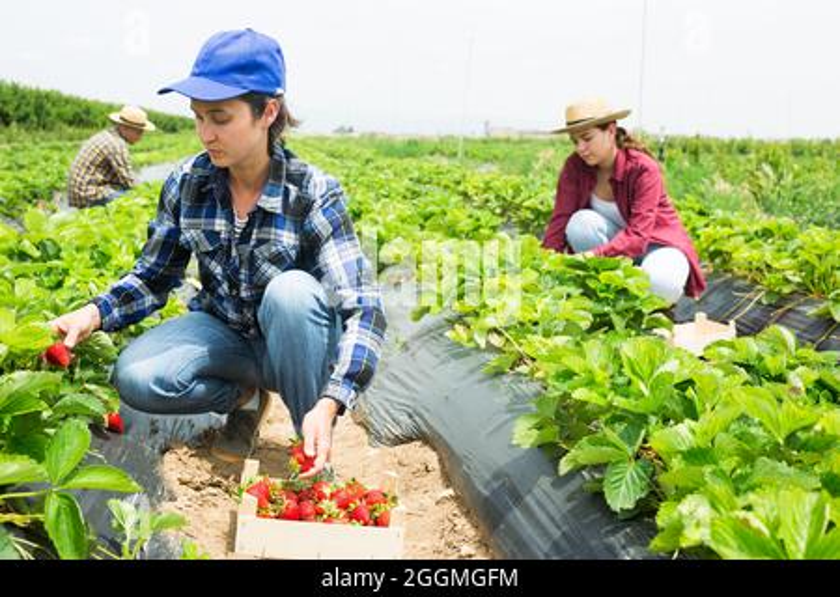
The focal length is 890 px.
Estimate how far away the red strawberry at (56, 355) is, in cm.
221.1
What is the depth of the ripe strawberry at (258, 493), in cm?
234.6
